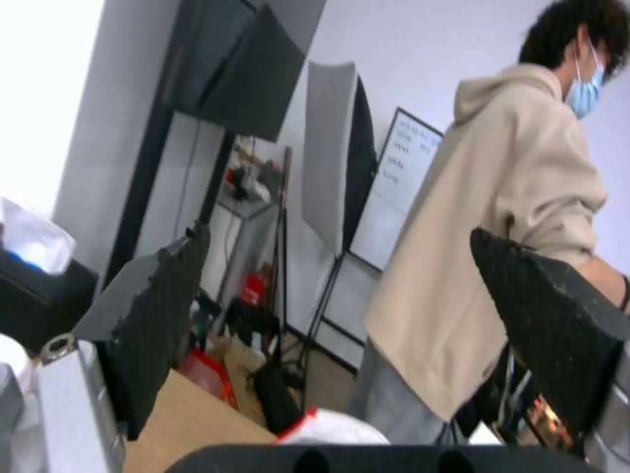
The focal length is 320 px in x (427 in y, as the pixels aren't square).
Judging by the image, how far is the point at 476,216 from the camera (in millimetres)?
752

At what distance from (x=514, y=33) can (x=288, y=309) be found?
2.297m

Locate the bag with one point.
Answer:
[328, 423]

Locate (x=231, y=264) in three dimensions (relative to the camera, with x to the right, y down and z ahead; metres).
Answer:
(-0.477, 0.120, 1.785)

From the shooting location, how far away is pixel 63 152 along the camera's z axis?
664 millimetres

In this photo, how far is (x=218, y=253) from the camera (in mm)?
1697

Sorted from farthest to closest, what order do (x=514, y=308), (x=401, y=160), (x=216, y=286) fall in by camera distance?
(x=401, y=160), (x=216, y=286), (x=514, y=308)

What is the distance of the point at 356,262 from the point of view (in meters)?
2.498

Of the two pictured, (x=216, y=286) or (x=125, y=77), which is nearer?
(x=125, y=77)

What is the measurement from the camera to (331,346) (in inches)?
102.82

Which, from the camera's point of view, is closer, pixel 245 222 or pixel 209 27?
pixel 209 27

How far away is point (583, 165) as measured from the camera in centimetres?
65.7

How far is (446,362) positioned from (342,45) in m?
2.115

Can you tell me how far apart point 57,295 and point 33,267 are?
0.058 meters

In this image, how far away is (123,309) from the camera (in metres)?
0.078

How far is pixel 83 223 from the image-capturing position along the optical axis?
0.788 meters

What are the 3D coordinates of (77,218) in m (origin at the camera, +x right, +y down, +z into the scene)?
(-0.580, -0.031, 0.764)

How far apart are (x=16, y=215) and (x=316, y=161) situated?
125.5 centimetres
